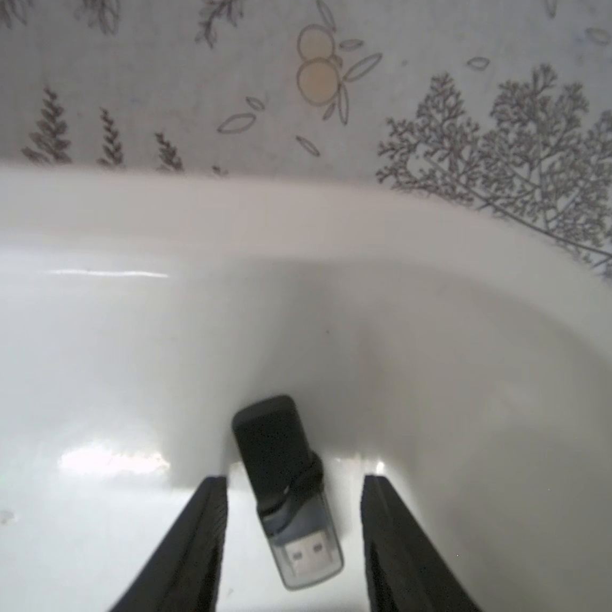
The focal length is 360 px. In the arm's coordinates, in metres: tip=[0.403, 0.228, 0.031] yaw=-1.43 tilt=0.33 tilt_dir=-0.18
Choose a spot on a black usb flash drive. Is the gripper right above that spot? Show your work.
Black usb flash drive: at (282, 487)
Where the gripper would land: (296, 494)
Offset right in the picture ≈ -0.003 m
Offset up in the picture ≈ 0.002 m
Picture right, in the arm's axes = (cos(yaw), sin(yaw)) = (cos(-1.43), sin(-1.43)) = (0.140, -0.990)
Picture up, in the arm's axes = (-sin(yaw), cos(yaw)) = (0.990, 0.140)
Move = offset right · picture right + offset up · picture up = -0.003 · (0.140, -0.990) + 0.002 · (0.990, 0.140) = (0.002, 0.003) m
Goal = tip + move = (0.403, 0.228) + (0.002, 0.003) = (0.405, 0.231) m
Length of the move = √(0.002² + 0.003²) = 0.004 m
Lined up (within 0.02 m)? 0.004 < 0.02, so yes
